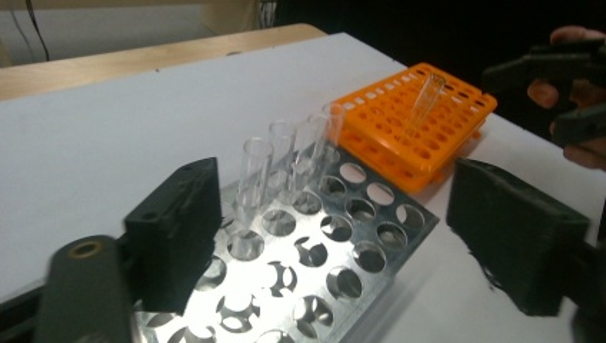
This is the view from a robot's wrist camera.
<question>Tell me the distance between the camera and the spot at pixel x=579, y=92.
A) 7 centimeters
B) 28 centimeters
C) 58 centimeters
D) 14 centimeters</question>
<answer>B</answer>
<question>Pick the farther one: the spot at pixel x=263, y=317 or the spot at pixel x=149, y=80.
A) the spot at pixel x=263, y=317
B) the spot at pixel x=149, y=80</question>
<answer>B</answer>
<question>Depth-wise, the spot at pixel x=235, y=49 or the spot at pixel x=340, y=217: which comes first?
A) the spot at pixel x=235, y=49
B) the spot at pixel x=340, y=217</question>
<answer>B</answer>
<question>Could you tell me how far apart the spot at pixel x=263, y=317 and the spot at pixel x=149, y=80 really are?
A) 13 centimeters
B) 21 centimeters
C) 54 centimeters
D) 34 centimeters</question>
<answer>D</answer>
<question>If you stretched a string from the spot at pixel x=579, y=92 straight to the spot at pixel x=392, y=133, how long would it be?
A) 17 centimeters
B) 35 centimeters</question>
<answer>A</answer>
